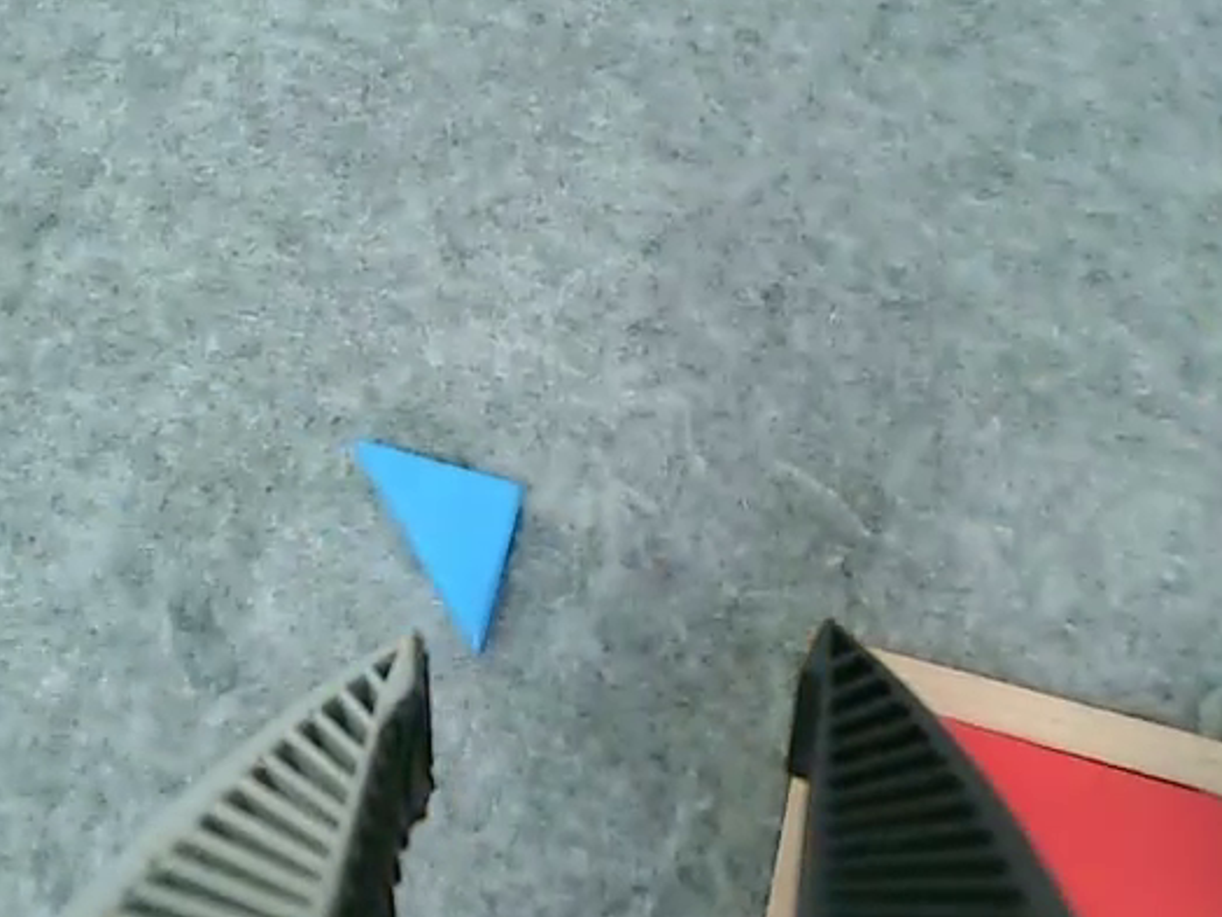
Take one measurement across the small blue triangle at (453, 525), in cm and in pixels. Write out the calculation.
Actual span ≈ 2.4 cm
Opposite edges: (413, 550), (521, 485)
Span in the image = √((521 − 413)² + (550 − 485)²) = 126 px
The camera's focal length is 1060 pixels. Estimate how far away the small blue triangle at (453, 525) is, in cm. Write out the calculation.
Depth = focal length × actual span ÷ span in the image = 1060 × 2.4 ÷ 126 = 20.2 cm
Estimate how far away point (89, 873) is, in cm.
18.0
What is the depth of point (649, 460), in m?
0.211
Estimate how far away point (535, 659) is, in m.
0.198
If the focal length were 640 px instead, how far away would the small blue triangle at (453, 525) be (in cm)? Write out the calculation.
Depth = focal length × actual span ÷ span in the image = 640 × 2.4 ÷ 126 = 12.2 cm
